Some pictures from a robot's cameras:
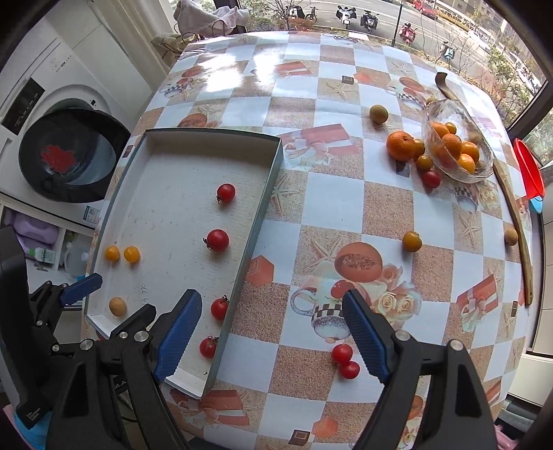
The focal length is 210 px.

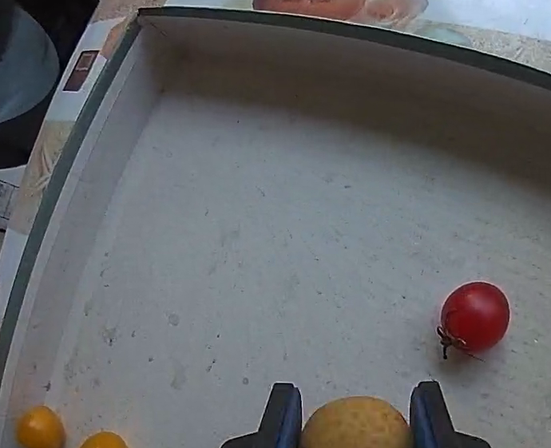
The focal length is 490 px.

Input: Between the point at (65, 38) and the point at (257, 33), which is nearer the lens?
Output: The point at (257, 33)
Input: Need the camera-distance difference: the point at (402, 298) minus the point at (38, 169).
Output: -3.8 in
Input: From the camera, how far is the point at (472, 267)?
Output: 5.5 in
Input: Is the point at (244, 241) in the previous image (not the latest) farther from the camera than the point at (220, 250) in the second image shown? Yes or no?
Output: Yes
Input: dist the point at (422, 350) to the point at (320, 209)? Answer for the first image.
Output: 7.0 in
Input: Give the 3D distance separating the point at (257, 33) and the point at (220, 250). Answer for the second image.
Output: 3.1 in
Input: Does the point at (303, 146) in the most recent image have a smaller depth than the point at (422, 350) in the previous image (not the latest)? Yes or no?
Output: No
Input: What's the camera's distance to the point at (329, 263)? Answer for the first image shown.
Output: 8.2 in
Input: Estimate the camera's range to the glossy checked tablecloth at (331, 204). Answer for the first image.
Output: 8.7 in
